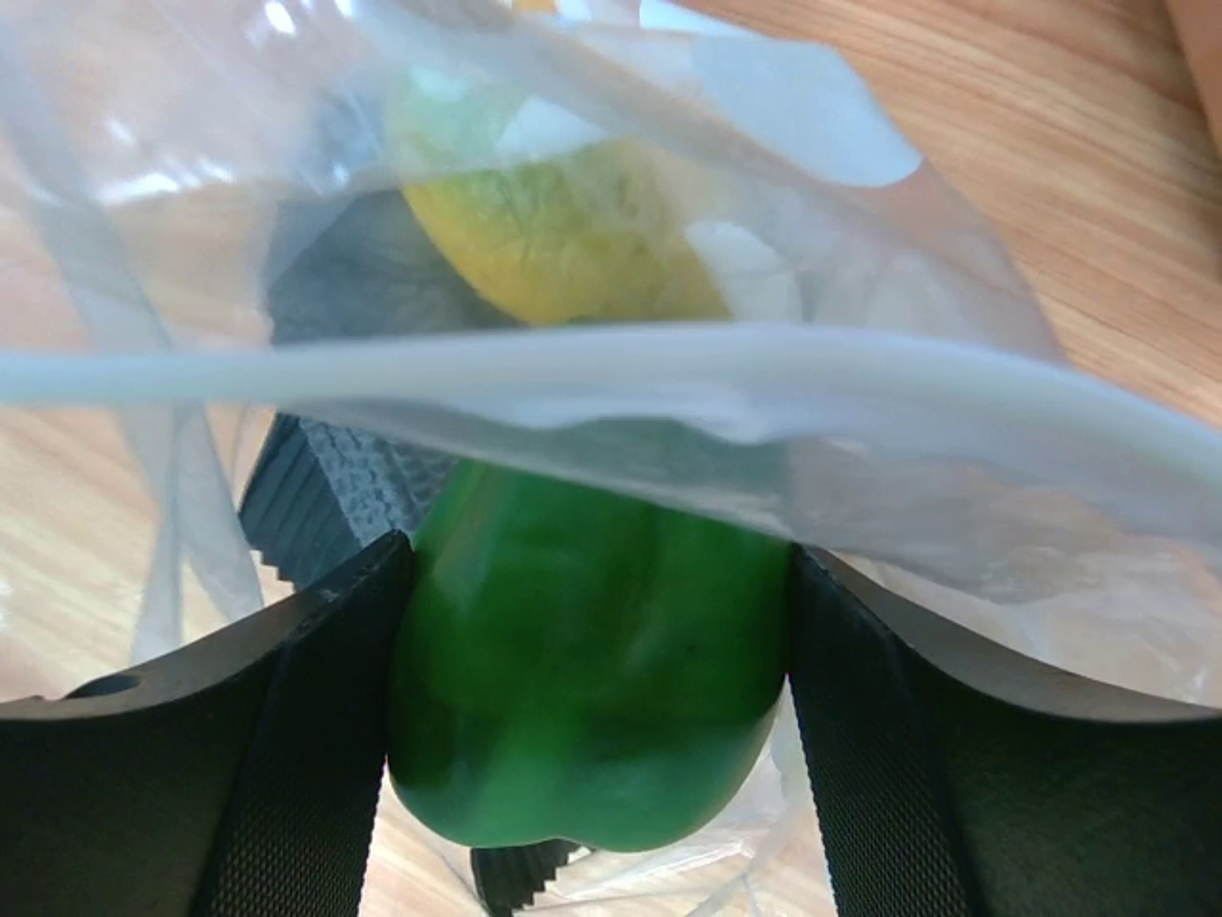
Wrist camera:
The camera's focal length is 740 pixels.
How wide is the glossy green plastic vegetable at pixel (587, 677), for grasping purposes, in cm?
It's about 6.3 cm across.
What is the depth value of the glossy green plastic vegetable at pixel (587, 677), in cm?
Approximately 11.1 cm.
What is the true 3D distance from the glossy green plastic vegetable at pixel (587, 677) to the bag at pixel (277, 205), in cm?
Around 17.4 cm.
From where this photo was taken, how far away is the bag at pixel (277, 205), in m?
The bag at pixel (277, 205) sits about 0.214 m away.
